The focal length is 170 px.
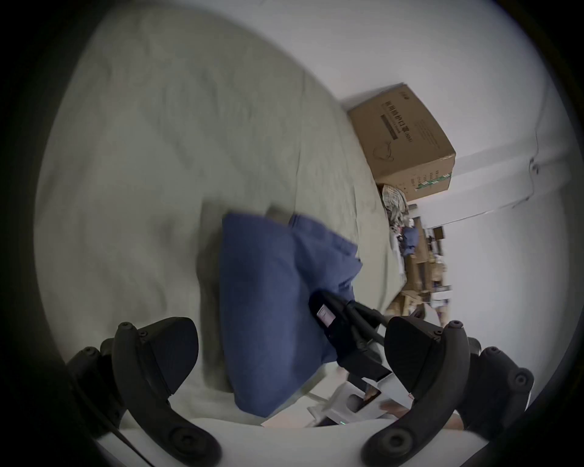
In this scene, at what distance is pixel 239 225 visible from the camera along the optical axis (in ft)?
0.475

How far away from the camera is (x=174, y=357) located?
50 mm

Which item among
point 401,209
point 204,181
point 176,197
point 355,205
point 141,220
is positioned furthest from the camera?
point 401,209

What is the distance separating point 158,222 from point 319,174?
0.291 meters

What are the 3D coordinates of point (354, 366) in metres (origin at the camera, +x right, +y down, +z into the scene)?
(0.067, 0.144, 0.143)

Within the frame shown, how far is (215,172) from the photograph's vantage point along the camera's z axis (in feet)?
0.518

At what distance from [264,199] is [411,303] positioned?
5.537 feet

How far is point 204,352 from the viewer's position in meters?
0.108

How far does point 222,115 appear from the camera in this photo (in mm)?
178

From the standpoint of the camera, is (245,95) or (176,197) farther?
(245,95)

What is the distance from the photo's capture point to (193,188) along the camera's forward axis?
0.451ft

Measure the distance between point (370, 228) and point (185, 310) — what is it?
0.524 meters

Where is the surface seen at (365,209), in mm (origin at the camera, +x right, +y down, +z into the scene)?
(235, -80, 522)

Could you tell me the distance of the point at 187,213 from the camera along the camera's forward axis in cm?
12.9

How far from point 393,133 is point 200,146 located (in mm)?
1013

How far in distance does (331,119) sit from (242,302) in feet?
2.177

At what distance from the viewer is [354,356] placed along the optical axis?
0.144m

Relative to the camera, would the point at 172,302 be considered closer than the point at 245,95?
Yes

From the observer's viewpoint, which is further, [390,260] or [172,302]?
[390,260]

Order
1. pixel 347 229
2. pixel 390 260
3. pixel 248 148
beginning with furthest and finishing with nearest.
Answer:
1. pixel 390 260
2. pixel 347 229
3. pixel 248 148

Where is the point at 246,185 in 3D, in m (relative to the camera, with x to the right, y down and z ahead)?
(-0.052, -0.055, 0.186)

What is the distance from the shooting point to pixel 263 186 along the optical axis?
0.675 ft

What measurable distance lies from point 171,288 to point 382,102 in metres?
1.296
